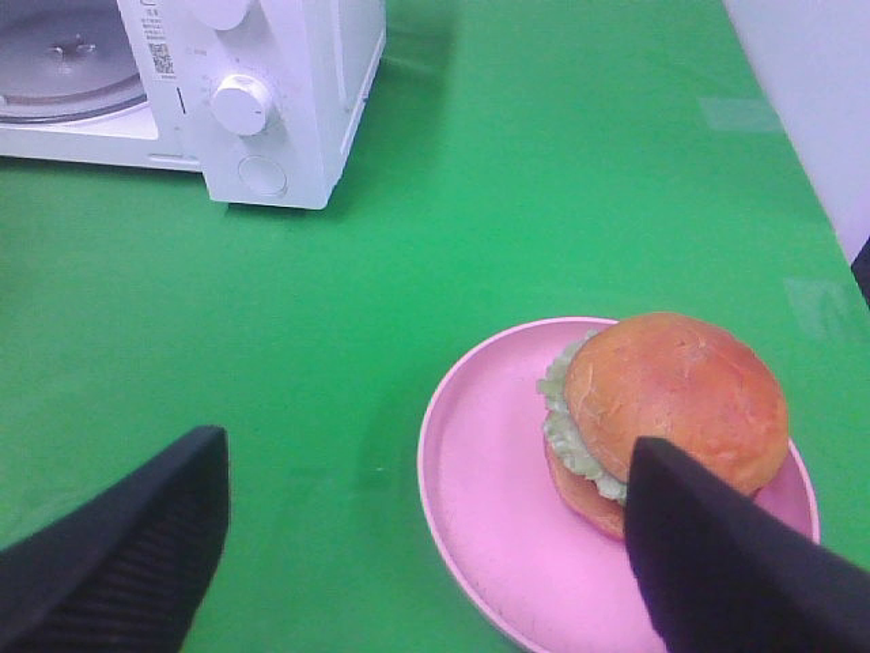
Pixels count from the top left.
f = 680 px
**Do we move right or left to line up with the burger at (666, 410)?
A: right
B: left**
A

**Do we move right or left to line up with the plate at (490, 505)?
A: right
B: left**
A

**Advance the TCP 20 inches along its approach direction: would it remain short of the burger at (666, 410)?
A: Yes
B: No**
B

